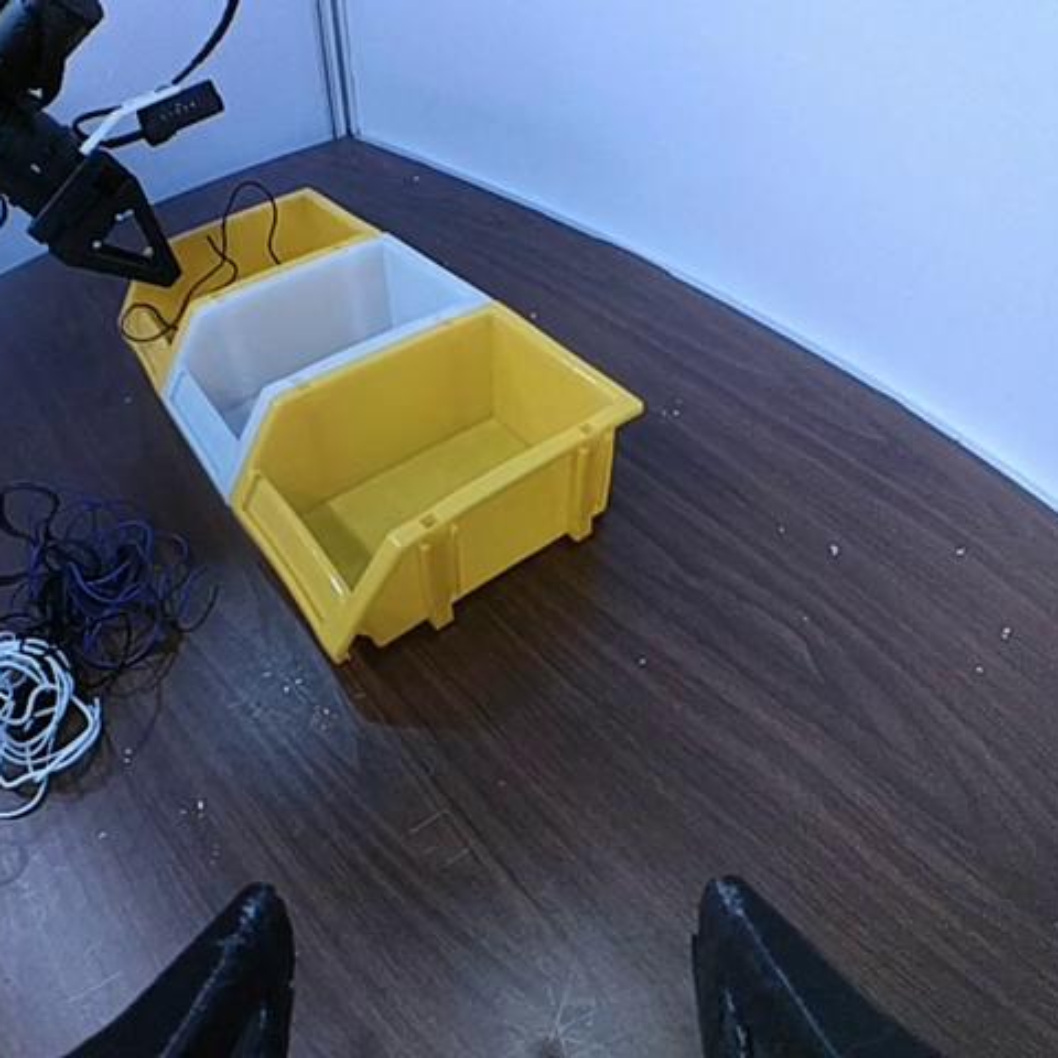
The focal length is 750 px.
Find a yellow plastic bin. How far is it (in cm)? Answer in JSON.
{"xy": [406, 474], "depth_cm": 42.9}
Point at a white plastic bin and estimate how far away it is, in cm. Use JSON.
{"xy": [307, 320], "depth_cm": 47.7}
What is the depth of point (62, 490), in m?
0.43
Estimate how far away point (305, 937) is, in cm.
26.0
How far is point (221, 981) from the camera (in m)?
0.07
